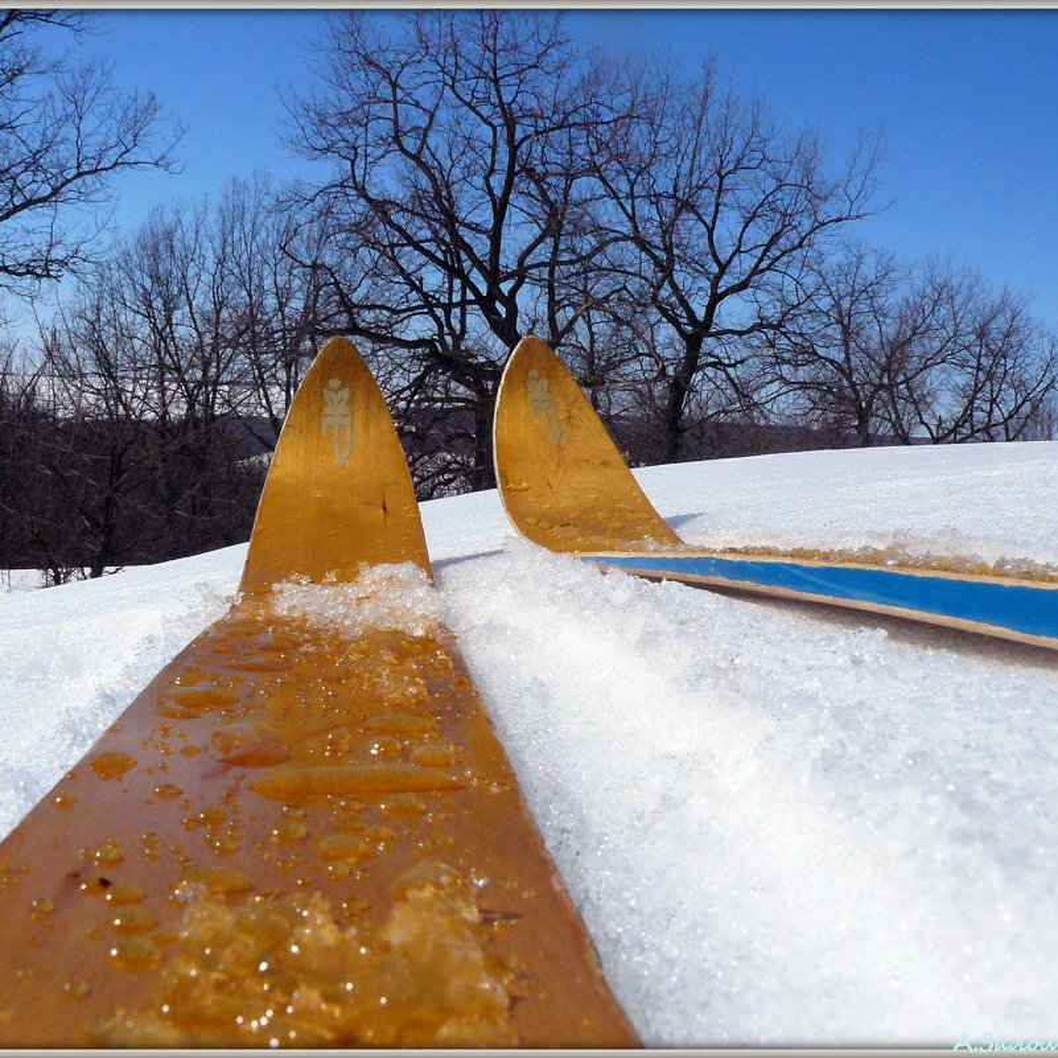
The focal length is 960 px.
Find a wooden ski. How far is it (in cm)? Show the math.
Location: (274, 822)
Opposite edges: (60, 1041), (447, 637)
Size in the image = sqrt((447 - 60)^2 + (1041 - 637)^2) = 559 px
Physical size: about 9.1 cm
Distance from the camera = focal length * physical size / size in the image = 960 * 9.1 / 559 = 15.6 cm
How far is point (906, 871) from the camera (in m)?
0.132
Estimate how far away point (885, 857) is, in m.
0.136
